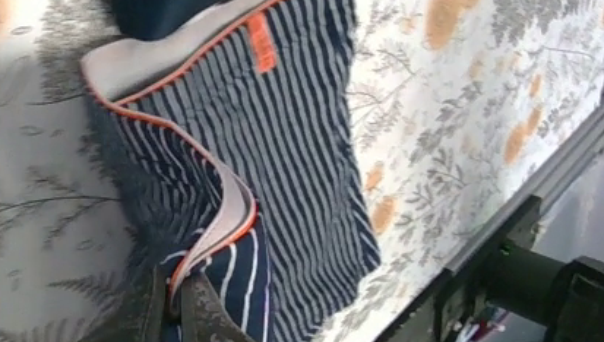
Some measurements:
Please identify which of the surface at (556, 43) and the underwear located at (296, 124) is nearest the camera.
underwear located at (296, 124)

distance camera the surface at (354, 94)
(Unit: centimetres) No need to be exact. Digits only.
39

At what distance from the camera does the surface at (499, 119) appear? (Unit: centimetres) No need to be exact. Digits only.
58

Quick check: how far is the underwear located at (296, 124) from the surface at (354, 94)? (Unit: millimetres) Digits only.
62

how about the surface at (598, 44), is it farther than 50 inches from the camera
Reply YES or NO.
NO

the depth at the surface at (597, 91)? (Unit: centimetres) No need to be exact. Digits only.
79

